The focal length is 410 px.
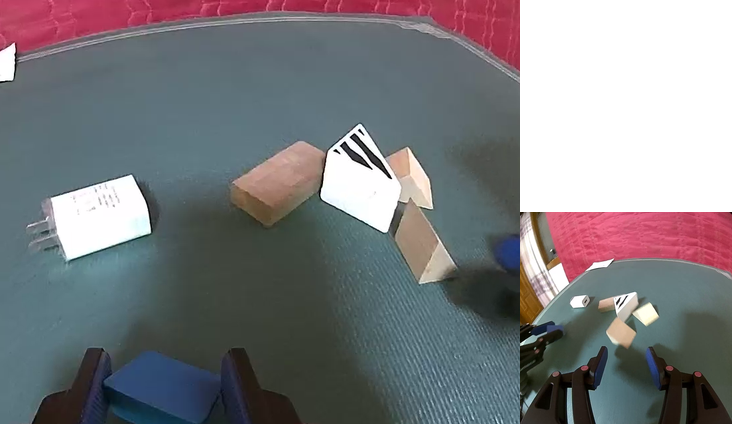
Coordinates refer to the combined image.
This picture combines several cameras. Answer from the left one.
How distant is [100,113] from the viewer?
29.2 cm

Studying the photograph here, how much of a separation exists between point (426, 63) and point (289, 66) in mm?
173

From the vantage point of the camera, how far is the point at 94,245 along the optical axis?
17.8cm

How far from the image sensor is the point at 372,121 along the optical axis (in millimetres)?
299

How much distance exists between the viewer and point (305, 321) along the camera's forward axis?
16.4 cm

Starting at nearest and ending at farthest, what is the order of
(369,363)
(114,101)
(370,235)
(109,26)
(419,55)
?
1. (369,363)
2. (370,235)
3. (114,101)
4. (419,55)
5. (109,26)

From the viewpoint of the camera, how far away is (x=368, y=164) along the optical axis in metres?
0.197

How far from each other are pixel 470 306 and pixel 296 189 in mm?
105

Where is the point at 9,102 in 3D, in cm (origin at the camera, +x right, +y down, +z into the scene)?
(-22.3, -10.7, 31.6)

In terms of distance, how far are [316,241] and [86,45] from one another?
0.386 meters

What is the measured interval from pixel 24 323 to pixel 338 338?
0.439ft

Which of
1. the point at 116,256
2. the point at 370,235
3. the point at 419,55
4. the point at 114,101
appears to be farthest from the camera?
the point at 419,55

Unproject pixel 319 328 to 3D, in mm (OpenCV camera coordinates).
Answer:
(25, 46, 161)

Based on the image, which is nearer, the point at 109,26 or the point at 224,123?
the point at 224,123

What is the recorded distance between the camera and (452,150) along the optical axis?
0.916ft

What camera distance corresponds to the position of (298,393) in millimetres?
139

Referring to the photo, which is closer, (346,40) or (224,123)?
(224,123)

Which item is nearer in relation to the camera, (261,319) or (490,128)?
(261,319)

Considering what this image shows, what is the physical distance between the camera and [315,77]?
35.6cm

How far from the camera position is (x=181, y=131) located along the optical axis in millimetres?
272

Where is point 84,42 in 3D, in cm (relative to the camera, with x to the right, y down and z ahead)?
(-20.1, -21.1, 43.6)

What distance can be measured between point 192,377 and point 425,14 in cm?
75.7

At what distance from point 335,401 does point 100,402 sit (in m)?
0.085
